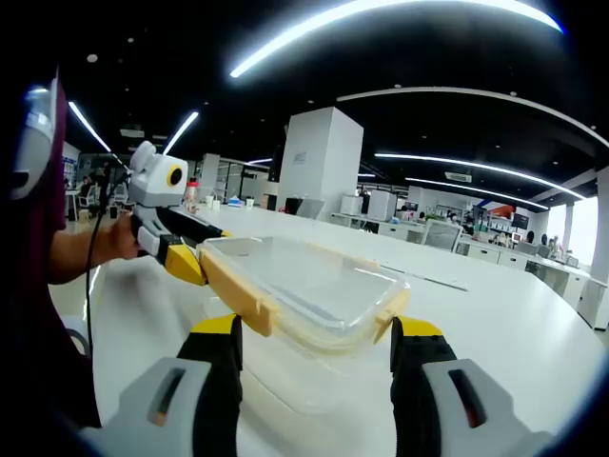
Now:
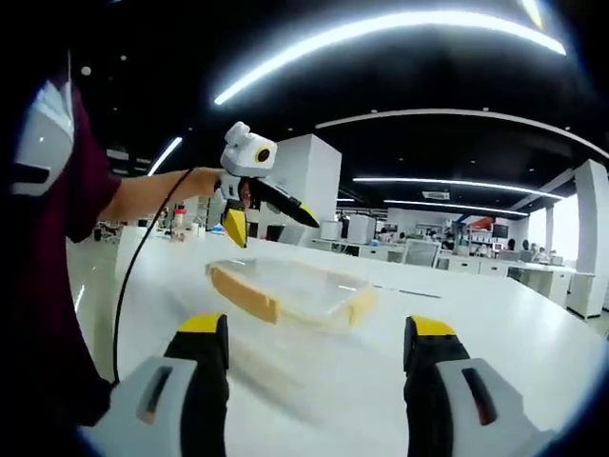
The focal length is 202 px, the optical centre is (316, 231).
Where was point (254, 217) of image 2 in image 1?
[273, 190]
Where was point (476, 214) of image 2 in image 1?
[497, 201]
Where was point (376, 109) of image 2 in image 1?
[400, 84]
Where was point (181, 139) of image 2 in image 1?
[197, 114]
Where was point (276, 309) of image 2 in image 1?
[269, 320]
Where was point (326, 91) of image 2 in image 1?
[348, 64]
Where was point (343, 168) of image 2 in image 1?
[365, 142]
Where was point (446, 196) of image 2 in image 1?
[468, 179]
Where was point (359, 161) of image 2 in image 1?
[381, 136]
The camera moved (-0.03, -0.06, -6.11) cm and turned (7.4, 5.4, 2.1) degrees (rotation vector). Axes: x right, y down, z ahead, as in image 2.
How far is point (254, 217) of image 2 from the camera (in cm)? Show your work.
Same point in image 1: (273, 190)
Lens distortion: small
Without the rotation = (273, 190) rotated by (-7.4, -5.4, -2.1) degrees = (253, 218)
Shift in x = 253 - 254 = -1 px, too small to triangulate
Depth ≈ 400.6 cm
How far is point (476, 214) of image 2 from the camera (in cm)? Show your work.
Same point in image 1: (497, 201)
Lens distortion: too large to triangulate
Depth ≈ 494.2 cm
